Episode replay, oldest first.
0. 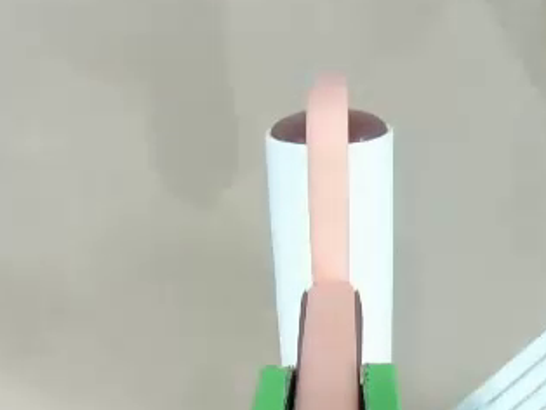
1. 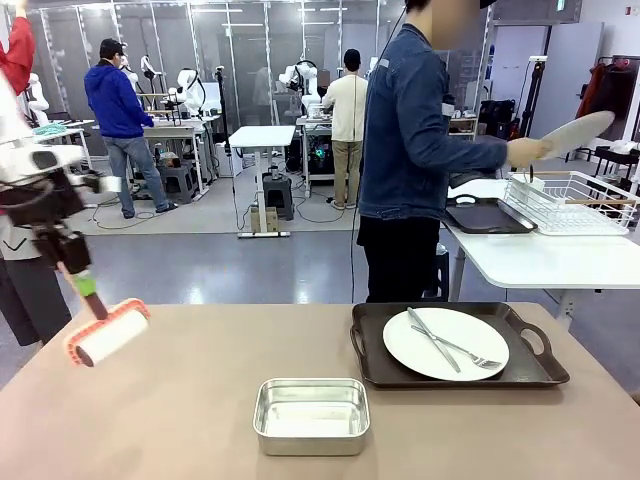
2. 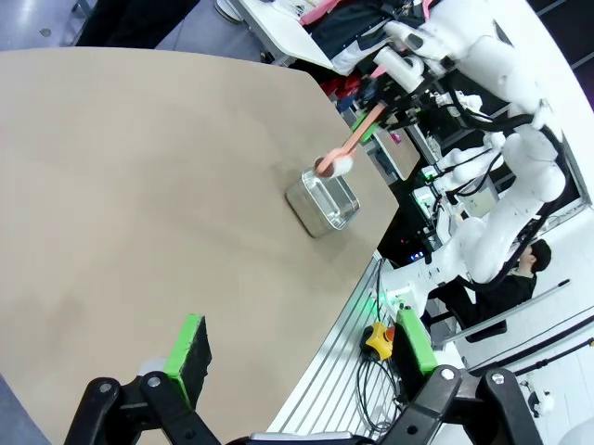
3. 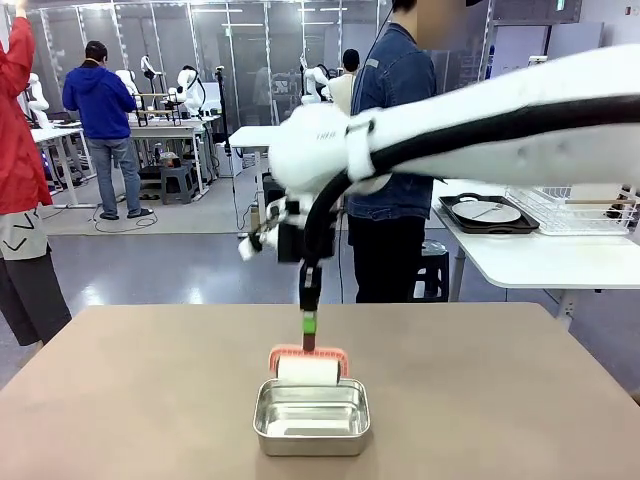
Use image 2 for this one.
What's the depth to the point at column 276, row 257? Roughly 52.4 cm.
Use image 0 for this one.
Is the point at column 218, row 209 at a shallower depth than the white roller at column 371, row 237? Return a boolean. False
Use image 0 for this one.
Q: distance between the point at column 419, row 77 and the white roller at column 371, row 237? It comes to 21.8 cm.
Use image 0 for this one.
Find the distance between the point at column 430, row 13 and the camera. Estimated at 39.0 cm.
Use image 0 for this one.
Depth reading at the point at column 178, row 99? Close to 37.4 cm.
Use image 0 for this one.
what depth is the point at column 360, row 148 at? It's roughly 20.0 cm from the lens.
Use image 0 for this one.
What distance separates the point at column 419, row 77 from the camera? 39.7 cm.
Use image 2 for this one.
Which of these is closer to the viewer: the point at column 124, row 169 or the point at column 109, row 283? Should be the point at column 109, row 283.
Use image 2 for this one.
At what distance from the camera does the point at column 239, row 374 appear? About 36.8 cm from the camera.
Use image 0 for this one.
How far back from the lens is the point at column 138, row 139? Depth: 37.6 cm.
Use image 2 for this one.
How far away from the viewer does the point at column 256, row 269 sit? Roughly 47.7 cm from the viewpoint.
